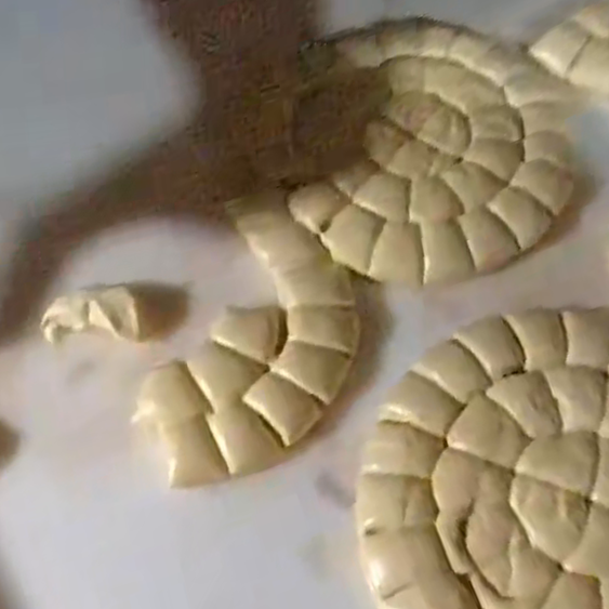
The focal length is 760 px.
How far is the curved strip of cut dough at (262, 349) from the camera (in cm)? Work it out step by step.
Edges: (311, 231), (180, 487)
True size ≈ 21.3 cm
Apparent size = sqrt((311 - 180)^2 + (487 - 231)^2) = 288 px
Distance from the camera = focal length * true size / apparent size = 760 * 21.3 / 288 = 56.2 cm
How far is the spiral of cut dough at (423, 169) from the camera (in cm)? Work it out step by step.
Edges: (289, 195), (571, 193)
True size ≈ 23.4 cm
Apparent size = sqrt((571 - 289)^2 + (195 - 193)^2) = 282 px
Distance from the camera = focal length * true size / apparent size = 760 * 23.4 / 282 = 63.1 cm
